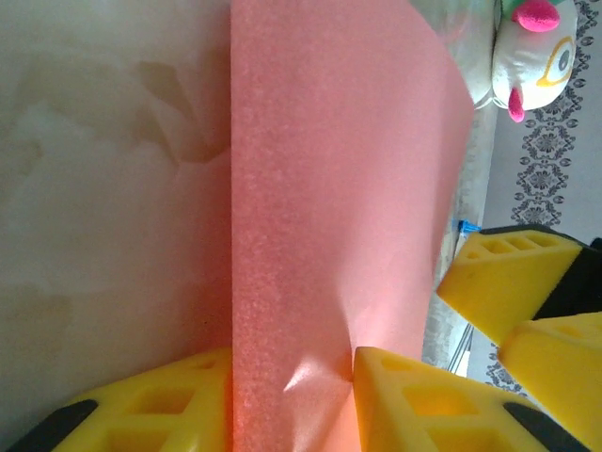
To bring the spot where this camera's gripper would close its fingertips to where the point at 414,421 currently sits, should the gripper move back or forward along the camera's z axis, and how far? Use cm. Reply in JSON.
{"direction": "back", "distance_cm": 3.5}

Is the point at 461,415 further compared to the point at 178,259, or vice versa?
the point at 178,259

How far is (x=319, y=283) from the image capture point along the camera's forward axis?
91 mm

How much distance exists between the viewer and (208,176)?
88mm

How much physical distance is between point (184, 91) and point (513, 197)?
2.210 feet

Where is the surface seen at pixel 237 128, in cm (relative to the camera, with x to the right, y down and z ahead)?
(-1.2, -2.0, 7.5)

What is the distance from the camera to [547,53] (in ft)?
1.265

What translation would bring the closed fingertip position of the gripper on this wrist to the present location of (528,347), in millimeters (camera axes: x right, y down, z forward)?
(68, 1, 14)

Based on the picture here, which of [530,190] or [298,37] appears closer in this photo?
[298,37]

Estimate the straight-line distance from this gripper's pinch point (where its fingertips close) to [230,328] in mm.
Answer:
22

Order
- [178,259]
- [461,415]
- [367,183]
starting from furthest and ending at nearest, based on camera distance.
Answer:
[367,183], [178,259], [461,415]

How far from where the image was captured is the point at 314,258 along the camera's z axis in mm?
88

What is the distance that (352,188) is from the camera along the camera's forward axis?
0.104m

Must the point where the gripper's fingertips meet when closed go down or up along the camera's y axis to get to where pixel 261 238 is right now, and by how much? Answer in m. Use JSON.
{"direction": "up", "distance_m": 0.032}

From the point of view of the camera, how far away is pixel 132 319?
0.076m

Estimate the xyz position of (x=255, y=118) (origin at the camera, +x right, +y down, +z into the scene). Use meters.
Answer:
(-0.008, -0.022, 0.074)

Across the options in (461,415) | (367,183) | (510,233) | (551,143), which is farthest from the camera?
(551,143)

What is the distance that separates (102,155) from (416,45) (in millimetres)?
113

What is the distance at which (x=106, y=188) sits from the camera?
0.222 feet

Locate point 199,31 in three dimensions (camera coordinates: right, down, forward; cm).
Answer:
(-2.1, -4.3, 8.0)

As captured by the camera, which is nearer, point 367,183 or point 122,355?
point 122,355

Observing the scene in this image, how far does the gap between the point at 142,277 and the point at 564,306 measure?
0.178 m

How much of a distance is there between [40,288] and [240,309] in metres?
0.036

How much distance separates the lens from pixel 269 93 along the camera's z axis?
75mm

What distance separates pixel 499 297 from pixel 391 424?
4.64 inches

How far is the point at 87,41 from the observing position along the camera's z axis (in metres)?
0.061
